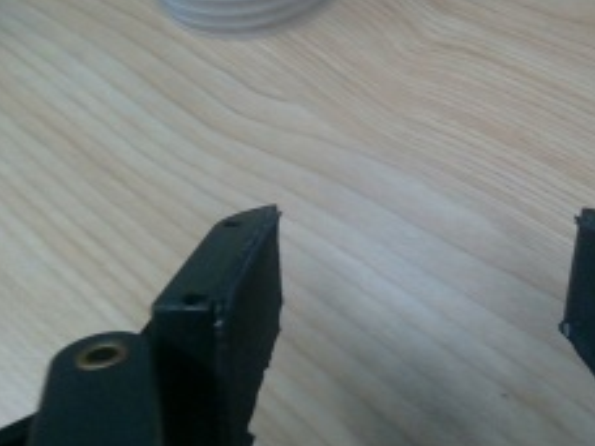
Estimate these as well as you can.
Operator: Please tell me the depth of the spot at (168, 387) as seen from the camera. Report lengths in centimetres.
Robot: 7.2cm
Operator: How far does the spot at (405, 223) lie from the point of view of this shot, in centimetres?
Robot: 14.5cm
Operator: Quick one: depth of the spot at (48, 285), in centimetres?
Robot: 15.1cm
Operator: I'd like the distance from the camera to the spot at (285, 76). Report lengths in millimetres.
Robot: 182mm
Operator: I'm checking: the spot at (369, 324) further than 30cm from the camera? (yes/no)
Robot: no
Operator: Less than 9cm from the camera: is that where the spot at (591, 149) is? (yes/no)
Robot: no
